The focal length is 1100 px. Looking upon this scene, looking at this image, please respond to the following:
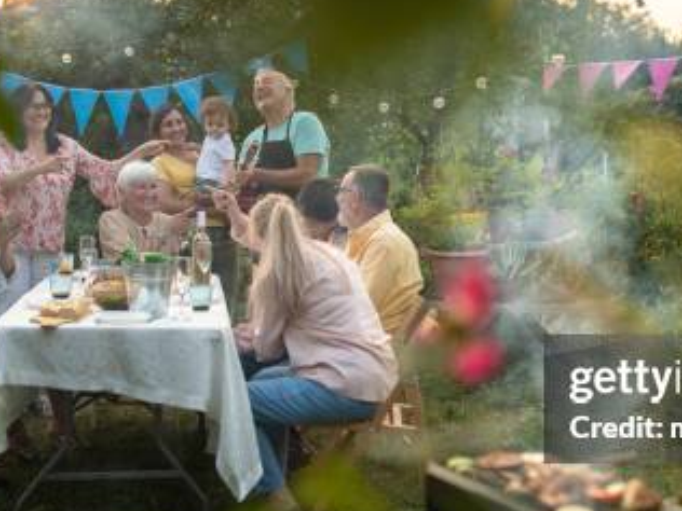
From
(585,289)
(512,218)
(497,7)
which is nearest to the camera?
(497,7)

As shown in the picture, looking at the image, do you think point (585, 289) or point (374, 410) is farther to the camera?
point (374, 410)

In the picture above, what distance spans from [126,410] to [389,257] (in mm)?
1920

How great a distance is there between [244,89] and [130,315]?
3.82 metres

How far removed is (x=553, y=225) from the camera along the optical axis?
7.44 metres

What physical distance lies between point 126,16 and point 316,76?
0.30ft

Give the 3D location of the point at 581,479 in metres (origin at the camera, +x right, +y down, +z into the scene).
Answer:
(0.52, 0.48, 2.34)

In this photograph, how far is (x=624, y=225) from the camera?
7150 millimetres

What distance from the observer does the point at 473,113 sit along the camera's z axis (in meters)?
0.26

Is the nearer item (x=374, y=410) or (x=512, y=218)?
(x=374, y=410)

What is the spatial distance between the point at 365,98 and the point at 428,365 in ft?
1.90

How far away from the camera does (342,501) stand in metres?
0.43

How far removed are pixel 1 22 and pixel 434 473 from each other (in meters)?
2.26

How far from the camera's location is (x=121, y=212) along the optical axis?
219 inches

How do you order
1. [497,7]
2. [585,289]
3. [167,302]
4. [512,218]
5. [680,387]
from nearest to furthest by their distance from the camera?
[497,7] < [585,289] < [680,387] < [167,302] < [512,218]

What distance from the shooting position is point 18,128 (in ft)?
1.04

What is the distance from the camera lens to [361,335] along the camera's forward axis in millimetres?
3907

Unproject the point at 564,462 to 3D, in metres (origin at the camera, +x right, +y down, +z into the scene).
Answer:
(0.50, 0.47, 2.45)

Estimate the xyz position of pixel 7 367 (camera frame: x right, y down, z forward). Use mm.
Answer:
(-1145, 387, 3895)

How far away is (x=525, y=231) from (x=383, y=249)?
3.12 m

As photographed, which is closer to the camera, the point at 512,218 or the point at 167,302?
the point at 167,302

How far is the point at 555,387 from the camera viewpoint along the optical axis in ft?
7.72

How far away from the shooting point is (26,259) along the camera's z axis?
536 cm
